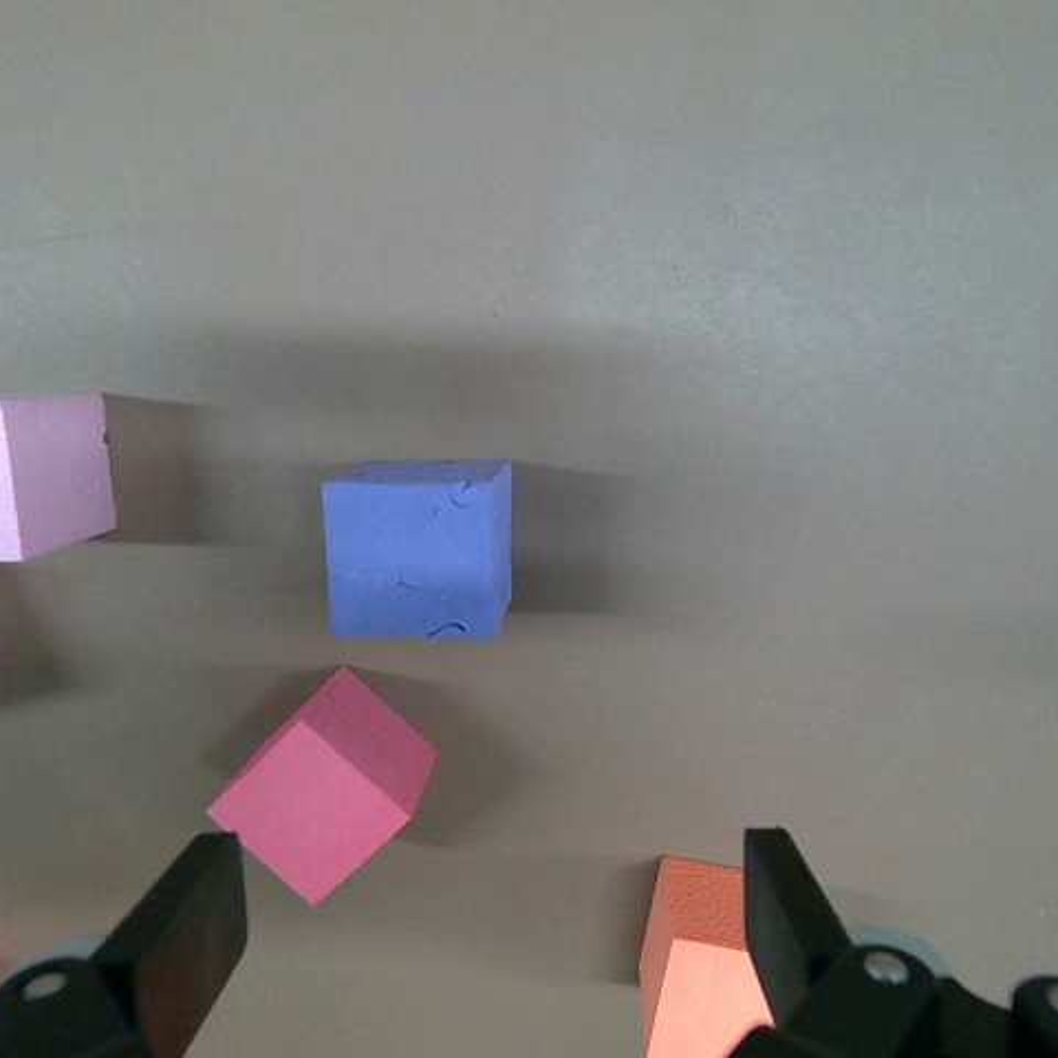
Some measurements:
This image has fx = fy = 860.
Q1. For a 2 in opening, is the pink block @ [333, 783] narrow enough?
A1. no

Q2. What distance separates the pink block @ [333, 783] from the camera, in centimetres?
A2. Around 33.2 cm.

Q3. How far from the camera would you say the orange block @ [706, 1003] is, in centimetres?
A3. Its depth is about 34.5 cm.

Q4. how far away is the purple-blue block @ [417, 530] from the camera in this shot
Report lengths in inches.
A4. Its depth is about 12.1 in.

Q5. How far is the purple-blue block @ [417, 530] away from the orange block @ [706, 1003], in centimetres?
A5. My estimate is 22.6 cm.

